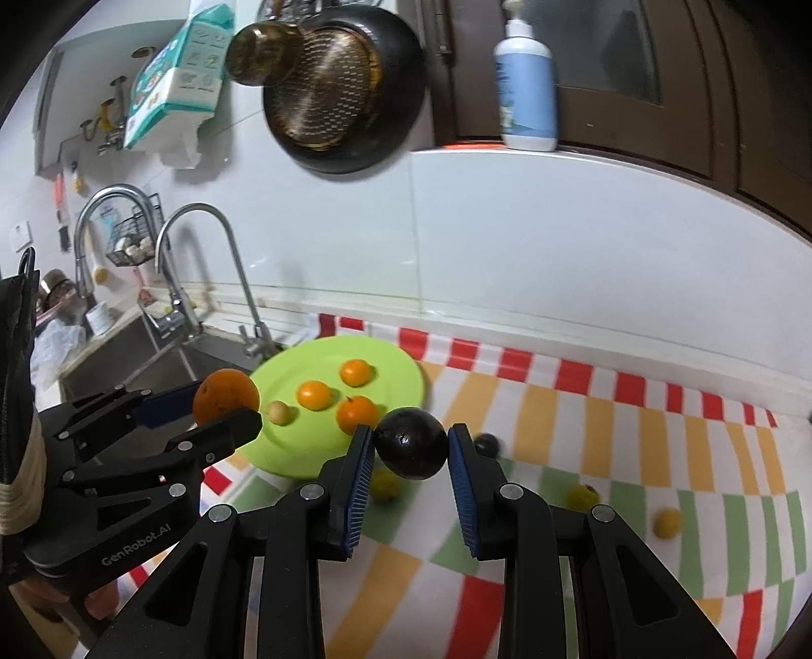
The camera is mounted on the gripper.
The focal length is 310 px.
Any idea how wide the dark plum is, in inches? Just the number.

1.1

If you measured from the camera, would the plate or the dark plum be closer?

dark plum

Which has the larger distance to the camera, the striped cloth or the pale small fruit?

pale small fruit

